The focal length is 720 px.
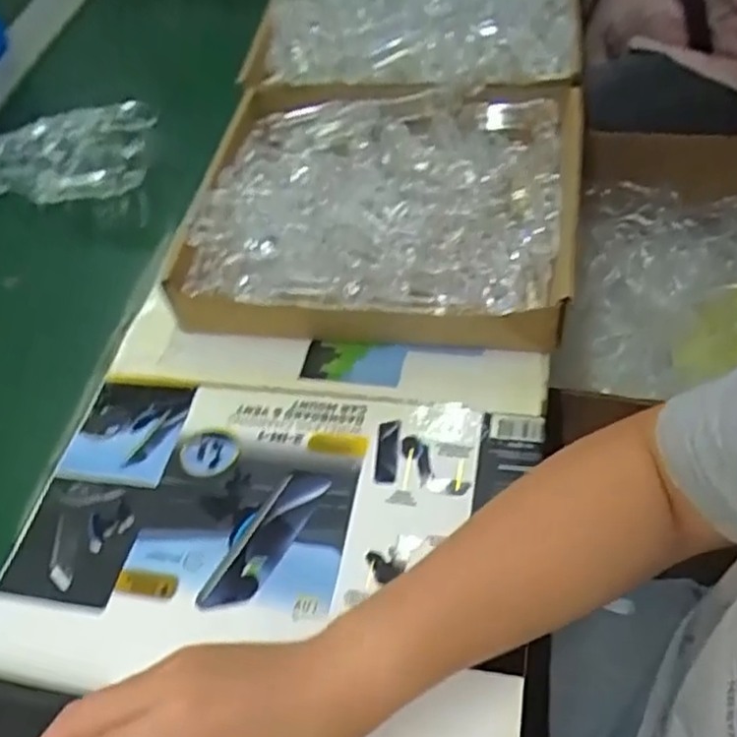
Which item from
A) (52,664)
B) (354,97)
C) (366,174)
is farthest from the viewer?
(354,97)

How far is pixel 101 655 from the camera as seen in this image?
0.42 meters

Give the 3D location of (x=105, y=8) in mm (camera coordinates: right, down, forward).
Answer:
(-408, -555, 1179)

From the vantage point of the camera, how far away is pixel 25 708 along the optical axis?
400 millimetres

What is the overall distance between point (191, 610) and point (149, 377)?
210 millimetres

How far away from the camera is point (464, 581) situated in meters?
0.36

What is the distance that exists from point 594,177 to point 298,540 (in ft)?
1.89

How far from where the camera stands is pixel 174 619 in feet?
1.42

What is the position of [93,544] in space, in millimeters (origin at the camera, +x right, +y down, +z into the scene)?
(-184, 118, 476)

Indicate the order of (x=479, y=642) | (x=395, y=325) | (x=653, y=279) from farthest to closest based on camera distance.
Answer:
(x=653, y=279) → (x=395, y=325) → (x=479, y=642)

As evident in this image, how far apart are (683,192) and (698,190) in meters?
0.01

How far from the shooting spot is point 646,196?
33.18 inches

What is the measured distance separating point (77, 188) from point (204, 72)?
1.940 ft

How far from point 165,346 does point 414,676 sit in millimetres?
356

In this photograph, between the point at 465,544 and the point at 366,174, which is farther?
the point at 366,174

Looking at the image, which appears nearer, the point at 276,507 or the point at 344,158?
the point at 276,507

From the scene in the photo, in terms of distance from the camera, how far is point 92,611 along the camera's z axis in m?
0.44

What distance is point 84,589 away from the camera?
0.45 meters

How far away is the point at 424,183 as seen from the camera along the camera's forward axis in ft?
1.97

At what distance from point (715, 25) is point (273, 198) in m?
0.56

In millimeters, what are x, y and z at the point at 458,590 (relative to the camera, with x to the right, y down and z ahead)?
(46, 114, 360)

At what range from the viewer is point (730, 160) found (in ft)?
2.65

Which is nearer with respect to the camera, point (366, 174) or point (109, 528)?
point (109, 528)
